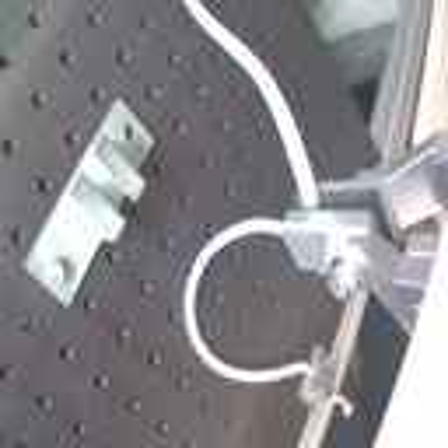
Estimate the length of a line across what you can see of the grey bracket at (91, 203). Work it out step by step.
Actual span ~ 3.1 cm
Edges: (67, 189), (125, 222)
Span in pixels = sqrt((125 - 67)**2 + (222 - 189)**2) = 67 px
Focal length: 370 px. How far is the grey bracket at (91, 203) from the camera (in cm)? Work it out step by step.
Depth = focal length * actual span / span in pixels = 370 * 3.1 / 67 = 17.1 cm
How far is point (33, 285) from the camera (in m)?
0.18
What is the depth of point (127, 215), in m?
0.21
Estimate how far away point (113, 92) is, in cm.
20.4
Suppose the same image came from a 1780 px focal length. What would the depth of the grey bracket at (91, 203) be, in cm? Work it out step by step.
Depth = focal length * actual span / span in pixels = 1780 * 3.1 / 67 = 82.4 cm
